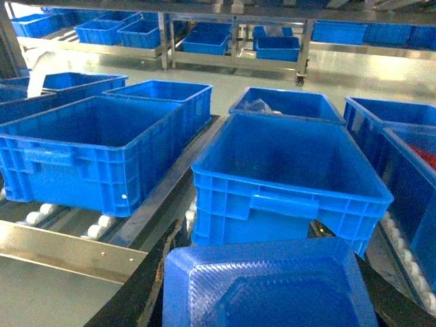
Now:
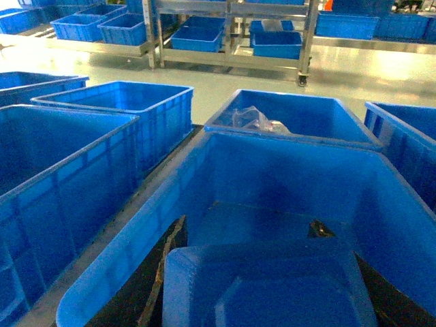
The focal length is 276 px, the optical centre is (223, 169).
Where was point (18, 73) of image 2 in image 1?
[69, 73]
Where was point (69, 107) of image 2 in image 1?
[131, 97]
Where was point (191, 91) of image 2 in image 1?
[211, 88]
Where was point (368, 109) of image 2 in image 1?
[347, 102]
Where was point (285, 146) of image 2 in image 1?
[282, 122]
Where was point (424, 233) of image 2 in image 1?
[354, 160]
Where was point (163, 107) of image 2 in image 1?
[195, 99]
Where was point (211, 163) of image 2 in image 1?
[234, 134]
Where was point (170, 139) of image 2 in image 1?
[197, 124]
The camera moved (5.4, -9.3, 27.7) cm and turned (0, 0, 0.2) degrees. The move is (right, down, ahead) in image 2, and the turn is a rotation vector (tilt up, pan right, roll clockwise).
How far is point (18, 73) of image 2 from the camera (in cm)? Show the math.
Same point in image 1: (69, 73)
Lens distortion: small
Without the rotation = (69, 73) rotated by (0, 0, -0.2) degrees = (69, 74)
Shift in x = 69 - 18 = 51 px
Pixels from centre = 69 - 223 = -154 px
Depth = (focal length * move right - pixels from centre * move ahead) / shift = (276 * 5.4 - (-154) * 27.7) / 51 = (1490.4 - (-4265.8)) / 51 = 5756.2 / 51 = 112.9 cm
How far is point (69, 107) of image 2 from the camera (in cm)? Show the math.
Same point in image 1: (131, 97)
Lens distortion: small
Without the rotation = (131, 97) rotated by (0, 0, -0.2) degrees = (131, 97)
Shift in x = 131 - 69 = 62 px
Pixels from centre = 131 - 223 = -92 px
Depth = (focal length * move right - pixels from centre * move ahead) / shift = (276 * 5.4 - (-92) * 27.7) / 62 = (1490.4 - (-2548.4)) / 62 = 4038.8 / 62 = 65.1 cm
